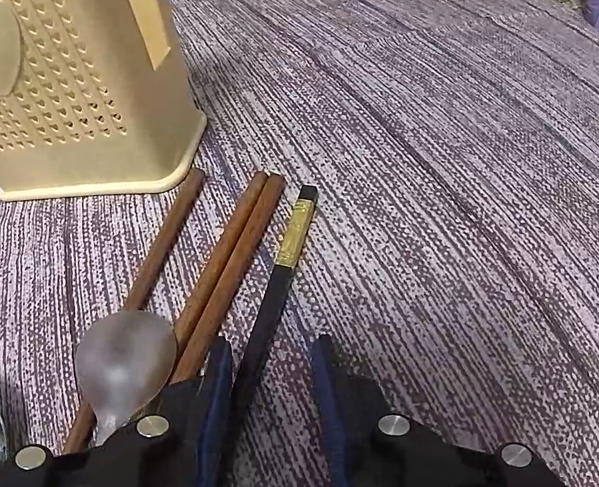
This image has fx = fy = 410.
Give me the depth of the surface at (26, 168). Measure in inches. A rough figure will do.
Roughly 7 inches.
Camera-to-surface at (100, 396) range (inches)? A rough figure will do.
Roughly 5 inches.
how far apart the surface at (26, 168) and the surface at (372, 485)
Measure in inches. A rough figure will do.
Roughly 8 inches.
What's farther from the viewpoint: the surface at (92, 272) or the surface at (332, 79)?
The surface at (332, 79).
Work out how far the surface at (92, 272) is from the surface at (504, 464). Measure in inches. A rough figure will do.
Roughly 7 inches.
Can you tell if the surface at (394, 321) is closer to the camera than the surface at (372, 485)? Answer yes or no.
No.
